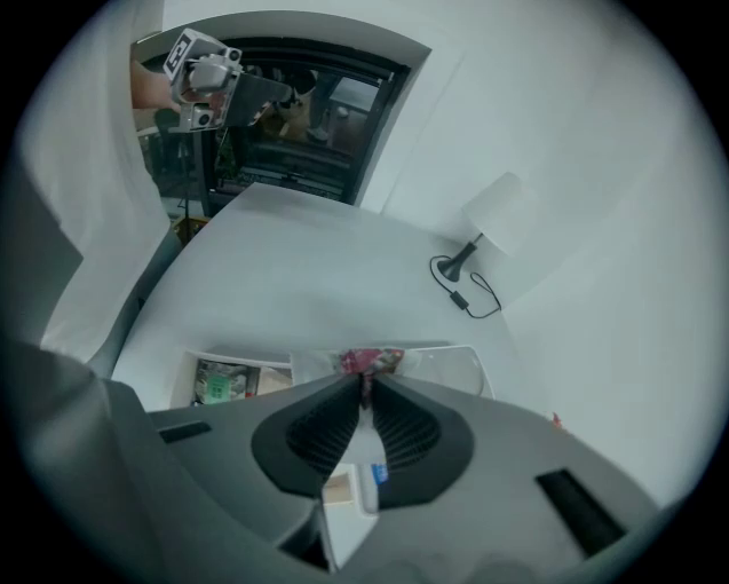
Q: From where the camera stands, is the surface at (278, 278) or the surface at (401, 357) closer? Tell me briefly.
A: I'd say the surface at (401, 357).
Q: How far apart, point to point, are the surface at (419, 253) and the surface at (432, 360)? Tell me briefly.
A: About 42.6 cm, straight-line.
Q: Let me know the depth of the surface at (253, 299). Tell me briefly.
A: Around 28.8 cm.
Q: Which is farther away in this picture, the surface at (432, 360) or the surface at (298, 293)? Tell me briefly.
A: The surface at (298, 293) sits farther back.
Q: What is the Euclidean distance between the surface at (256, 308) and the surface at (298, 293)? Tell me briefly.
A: Somewhere around 8.3 cm.
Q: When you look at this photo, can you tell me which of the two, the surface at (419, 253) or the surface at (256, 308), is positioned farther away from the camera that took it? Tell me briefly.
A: That's the surface at (419, 253).
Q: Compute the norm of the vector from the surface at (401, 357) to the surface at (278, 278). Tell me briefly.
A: roughly 30.6 cm
